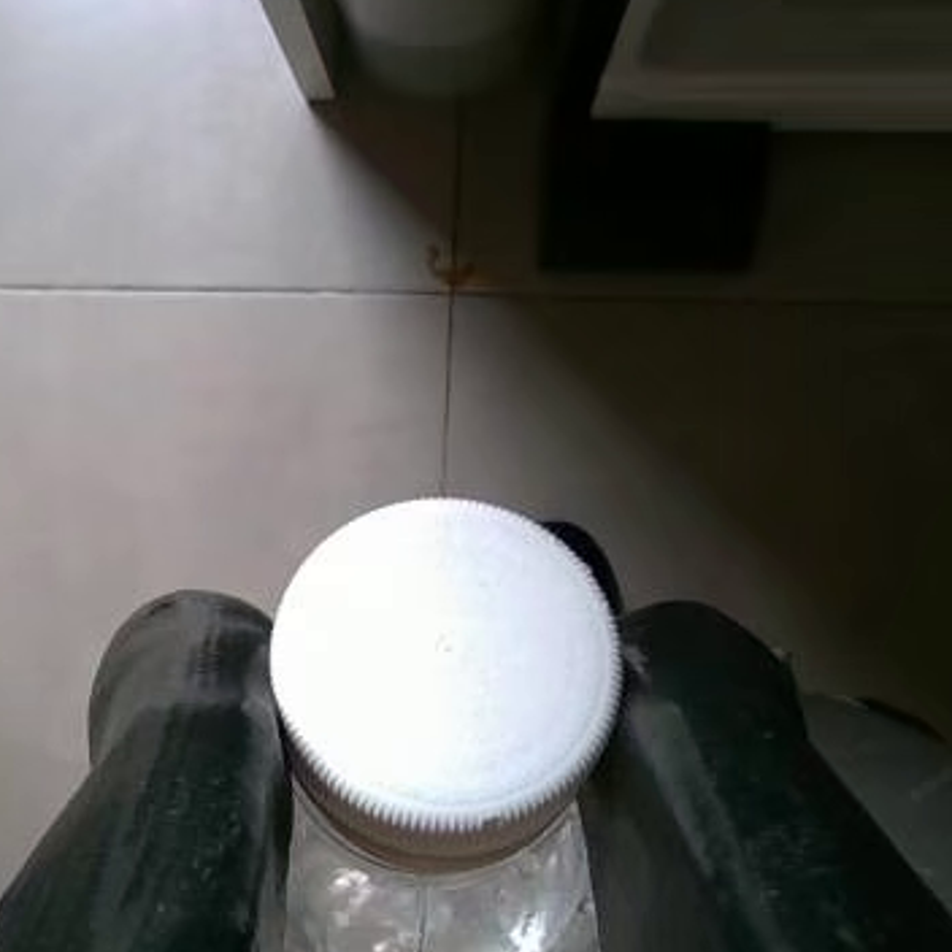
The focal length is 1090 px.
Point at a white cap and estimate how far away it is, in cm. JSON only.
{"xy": [442, 663], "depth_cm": 8.4}
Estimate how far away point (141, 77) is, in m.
0.616
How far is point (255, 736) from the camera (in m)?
0.080
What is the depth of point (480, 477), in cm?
62.2
